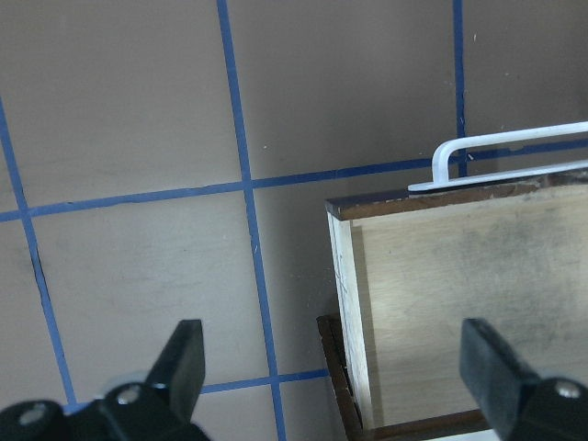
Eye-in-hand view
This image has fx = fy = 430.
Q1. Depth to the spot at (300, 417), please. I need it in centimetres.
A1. approximately 52.7 cm

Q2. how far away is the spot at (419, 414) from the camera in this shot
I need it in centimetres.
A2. approximately 38.6 cm

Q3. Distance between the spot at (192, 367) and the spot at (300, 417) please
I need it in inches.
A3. approximately 17.5 in

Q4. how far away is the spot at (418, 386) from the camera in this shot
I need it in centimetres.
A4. approximately 38.3 cm

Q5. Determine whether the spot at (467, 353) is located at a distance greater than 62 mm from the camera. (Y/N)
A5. Y

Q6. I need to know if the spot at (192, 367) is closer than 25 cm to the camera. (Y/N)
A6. Y

